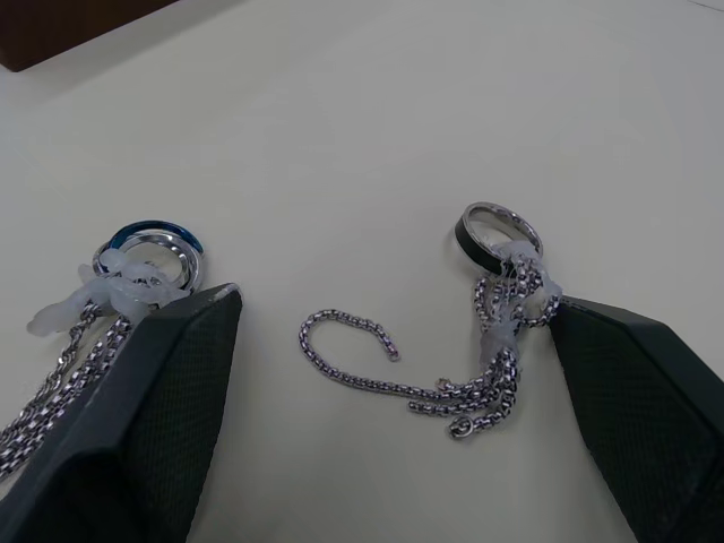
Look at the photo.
> Of pixel 177,34 and pixel 514,440, which has the smaller depth? Use a full sentence.
From the camera's viewpoint, the closer of pixel 177,34 and pixel 514,440 is pixel 514,440.
> Tell which is farther away: pixel 214,28 or pixel 37,350. Use a full sentence.
Checking pixel 214,28 against pixel 37,350, the farther from the camera turns out to be pixel 214,28.
> What's the z-distance of pixel 385,346 from the camera? Use a full sentence.
Relative to the camera, pixel 385,346 sits at a depth of 96 millimetres.
